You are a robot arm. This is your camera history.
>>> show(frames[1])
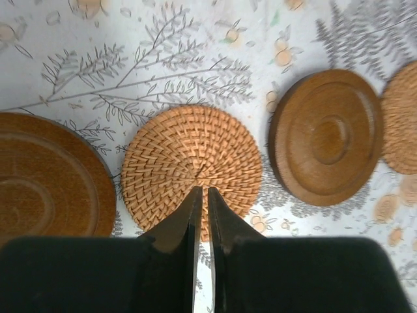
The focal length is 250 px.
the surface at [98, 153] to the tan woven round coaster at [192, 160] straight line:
6.0 cm
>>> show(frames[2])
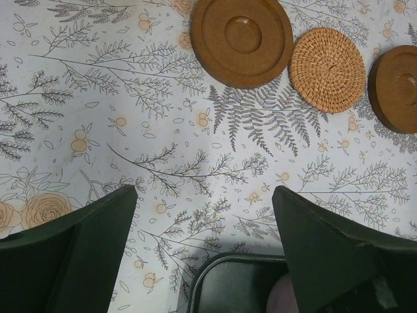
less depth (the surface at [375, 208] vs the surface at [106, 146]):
The surface at [106, 146]
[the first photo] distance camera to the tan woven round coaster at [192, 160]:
17.2 cm
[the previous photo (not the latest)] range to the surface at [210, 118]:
17.0 cm
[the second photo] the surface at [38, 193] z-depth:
21.5 cm
